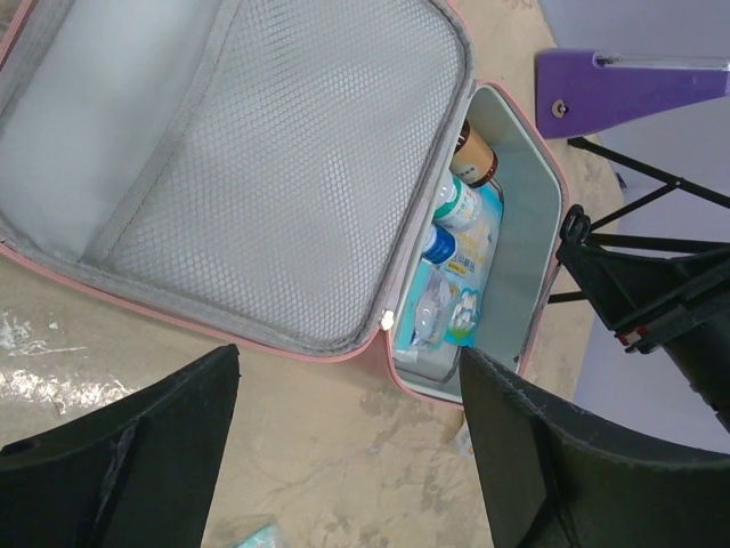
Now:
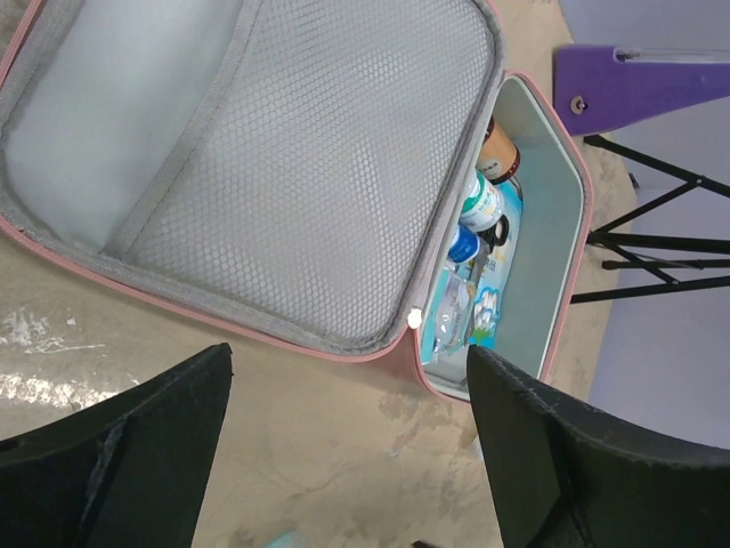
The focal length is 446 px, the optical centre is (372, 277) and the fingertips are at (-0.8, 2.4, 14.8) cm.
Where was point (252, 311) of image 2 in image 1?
[227, 315]
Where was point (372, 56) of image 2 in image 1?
[343, 70]
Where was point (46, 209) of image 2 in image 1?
[27, 220]
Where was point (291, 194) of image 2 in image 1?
[263, 203]
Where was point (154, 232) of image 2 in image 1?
[130, 241]
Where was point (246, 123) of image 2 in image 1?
[218, 138]
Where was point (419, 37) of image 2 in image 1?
[389, 50]
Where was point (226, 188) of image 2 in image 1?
[199, 199]
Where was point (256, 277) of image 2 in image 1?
[229, 283]
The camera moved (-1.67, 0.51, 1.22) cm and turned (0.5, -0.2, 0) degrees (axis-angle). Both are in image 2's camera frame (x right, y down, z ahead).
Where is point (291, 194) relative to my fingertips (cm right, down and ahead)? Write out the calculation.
Same point in image 1: (263, 203)
Lens distortion: small
Corrected for the turn = (263, 203) rotated by (-0.5, 0.2, 0) degrees = (265, 207)
Shift in x = 265 - 291 = -26 px
Pixels from centre = 265 - 372 = -107 px
Depth = (focal length × move right - pixels from centre × move ahead) / shift = (446 × (-1.67) - (-107) × 1.22) / (-26) = (-744.82 - (-130.54)) / (-26) = -614.28 / (-26) = 23.6 cm
Right of the camera = (x - centre x) × depth / focal length = (291 - 372) × 23.6 / 446 = -4.3 cm
Down from the camera = (y - centre y) × depth / focal length = (194 - 277) × 23.6 / 446 = -4.4 cm
From the fingertips = (right, down, depth) - fingertips = (-4.3, -4.4, 23.6) - (-0.8, 2.4, 14.8) = (-3.5, -6.8, 8.8) cm
Is that point where the fingertips would close? no
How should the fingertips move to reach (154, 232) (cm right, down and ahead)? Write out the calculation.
Same point in image 1: (130, 241)
Lens distortion: small
Corrected for the turn = (130, 241) rotated by (-0.5, 0.2, 0) degrees = (132, 245)
Shift in x = 132 - 154 = -22 px
Pixels from centre = 132 - 372 = -240 px
Depth = (focal length × move right - pixels from centre × move ahead) / shift = (446 × (-1.67) - (-240) × 1.22) / (-22) = (-744.82 - (-292.8)) / (-22) = -452.02 / (-22) = 20.5 cm
Right of the camera = (x - centre x) × depth / focal length = (154 - 372) × 20.5 / 446 = -10.0 cm
Down from the camera = (y - centre y) × depth / focal length = (232 - 277) × 20.5 / 446 = -2.1 cm
From the fingertips = (right, down, depth) - fingertips = (-10.0, -2.1, 20.5) - (-0.8, 2.4, 14.8) = (-9.2, -4.5, 5.7) cm
Is that point where the fingertips would close? no
